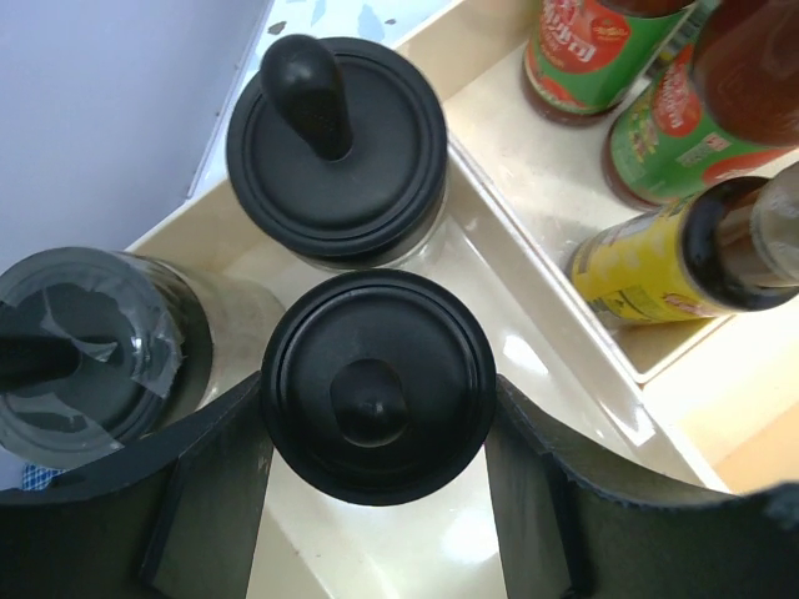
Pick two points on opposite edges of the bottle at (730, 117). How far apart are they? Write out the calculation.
True size ≈ 4.6 cm
Endpoints: (671, 65), (774, 157)
Size in the image = √((774 - 671)² + (157 - 65)²) = 138 px
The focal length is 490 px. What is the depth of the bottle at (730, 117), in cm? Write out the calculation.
Distance = focal length · true size / size in the image = 490 · 4.6 / 138 = 16.3 cm
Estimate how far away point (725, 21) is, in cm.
14.0
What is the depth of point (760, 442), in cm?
21.6
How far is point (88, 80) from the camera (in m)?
0.19
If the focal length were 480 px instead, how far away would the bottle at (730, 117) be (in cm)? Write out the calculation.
Distance = focal length · true size / size in the image = 480 · 4.6 / 138 = 16.0 cm
